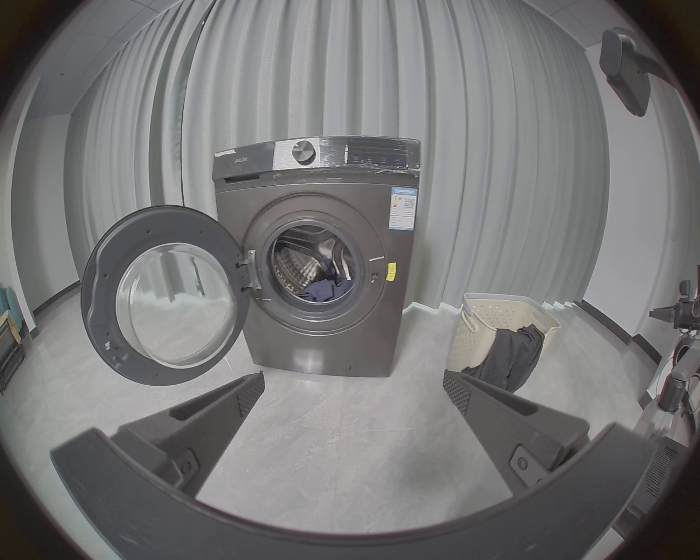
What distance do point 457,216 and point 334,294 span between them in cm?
82.5

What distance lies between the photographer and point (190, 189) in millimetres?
919

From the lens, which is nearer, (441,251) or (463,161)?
(463,161)

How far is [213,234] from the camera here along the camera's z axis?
1.341 ft

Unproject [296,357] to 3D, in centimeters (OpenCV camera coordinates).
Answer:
(-20.8, 30.8, 69.5)

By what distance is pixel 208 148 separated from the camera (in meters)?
0.828

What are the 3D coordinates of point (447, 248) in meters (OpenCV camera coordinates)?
(0.587, -0.183, 1.045)

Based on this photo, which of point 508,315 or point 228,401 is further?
point 508,315

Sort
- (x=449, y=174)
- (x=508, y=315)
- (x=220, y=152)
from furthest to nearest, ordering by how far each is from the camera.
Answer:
(x=449, y=174) > (x=508, y=315) > (x=220, y=152)

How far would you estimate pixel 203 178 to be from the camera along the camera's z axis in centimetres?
90.6

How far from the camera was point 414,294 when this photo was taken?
120.5cm

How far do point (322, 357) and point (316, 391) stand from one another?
0.143 m

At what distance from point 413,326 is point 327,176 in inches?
36.89

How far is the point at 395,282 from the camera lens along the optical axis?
0.544m

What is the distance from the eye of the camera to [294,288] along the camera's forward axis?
74.7 centimetres

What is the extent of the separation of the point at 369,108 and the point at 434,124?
0.371 m

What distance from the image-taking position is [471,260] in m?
1.063

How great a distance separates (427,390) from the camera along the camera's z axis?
0.665m

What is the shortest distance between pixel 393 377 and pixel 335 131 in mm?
1218

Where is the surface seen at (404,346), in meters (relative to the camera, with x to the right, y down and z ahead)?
(0.281, 0.342, 0.913)

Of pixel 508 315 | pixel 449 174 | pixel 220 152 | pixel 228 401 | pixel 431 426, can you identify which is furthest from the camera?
pixel 449 174

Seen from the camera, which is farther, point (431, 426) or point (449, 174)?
point (449, 174)

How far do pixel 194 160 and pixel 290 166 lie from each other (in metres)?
1.031
